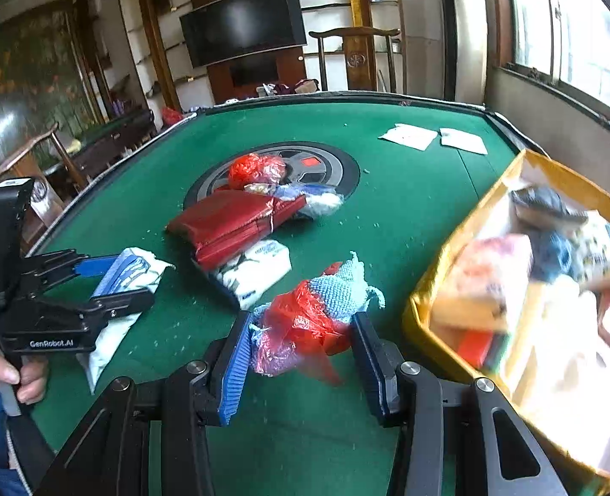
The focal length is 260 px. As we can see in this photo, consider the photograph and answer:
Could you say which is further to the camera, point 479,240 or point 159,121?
point 159,121

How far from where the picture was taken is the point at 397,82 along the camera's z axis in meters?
1.788

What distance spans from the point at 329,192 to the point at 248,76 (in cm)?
258.3

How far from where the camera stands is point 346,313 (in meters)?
0.107

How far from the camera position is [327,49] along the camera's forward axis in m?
1.813

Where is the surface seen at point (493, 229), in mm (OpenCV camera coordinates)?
(171, -18, 193)

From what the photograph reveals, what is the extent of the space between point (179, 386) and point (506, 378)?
5.64 inches

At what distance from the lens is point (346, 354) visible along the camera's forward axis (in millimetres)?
152

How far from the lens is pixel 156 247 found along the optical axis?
257mm

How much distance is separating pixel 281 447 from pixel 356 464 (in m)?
0.043

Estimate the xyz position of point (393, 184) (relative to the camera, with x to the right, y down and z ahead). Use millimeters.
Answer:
(99, -72, 278)

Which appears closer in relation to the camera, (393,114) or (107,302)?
(107,302)

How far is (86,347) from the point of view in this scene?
0.415 feet

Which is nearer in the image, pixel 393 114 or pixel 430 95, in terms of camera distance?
pixel 393 114

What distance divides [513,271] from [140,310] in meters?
0.258

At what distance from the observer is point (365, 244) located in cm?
21.6

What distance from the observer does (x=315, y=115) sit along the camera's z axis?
0.503 m
